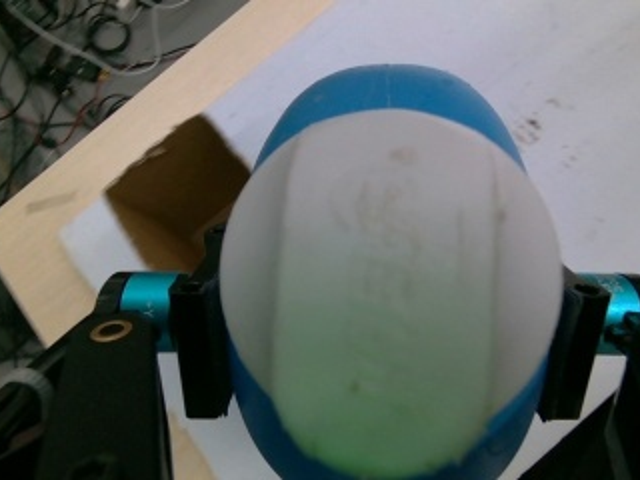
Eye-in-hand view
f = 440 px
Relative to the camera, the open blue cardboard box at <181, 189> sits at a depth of 38.4 centimetres.
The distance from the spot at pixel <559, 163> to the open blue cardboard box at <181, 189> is 37.7 centimetres.
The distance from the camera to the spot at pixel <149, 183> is 36.0 centimetres.
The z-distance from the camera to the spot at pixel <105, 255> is 49.9 centimetres.
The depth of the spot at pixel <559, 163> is 44.4 centimetres.
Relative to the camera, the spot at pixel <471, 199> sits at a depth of 6.6 centimetres.
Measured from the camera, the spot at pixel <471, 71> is 47.6 centimetres away.
